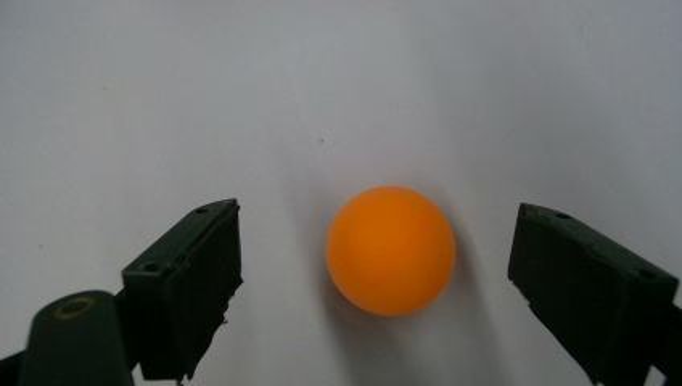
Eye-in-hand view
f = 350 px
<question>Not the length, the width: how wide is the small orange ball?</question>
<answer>0.039 metres</answer>
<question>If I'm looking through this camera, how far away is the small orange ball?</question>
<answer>0.096 metres</answer>
